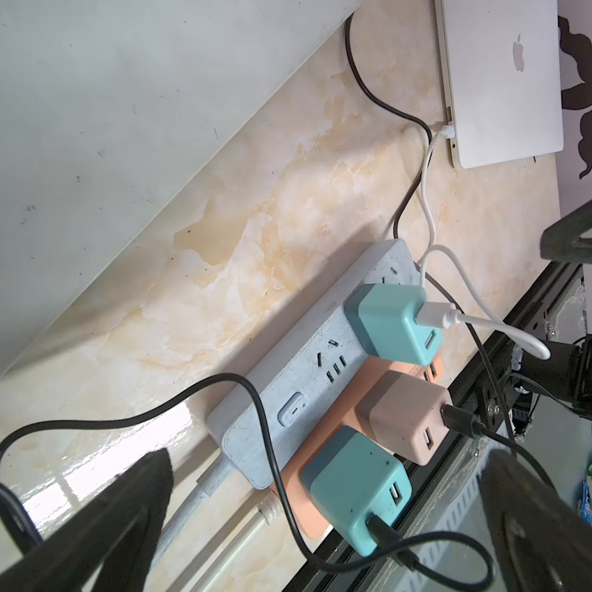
lens-to-grey power strip near x=306, y=368 distance	0.190 m
remaining stroke from the jaw tips to the teal adapter near x=355, y=482	0.048 m
sideways offset of the teal adapter near x=355, y=482 from fingertips	0.019 m to the right
TCP vertical move in camera frame for the teal adapter near x=355, y=482	down
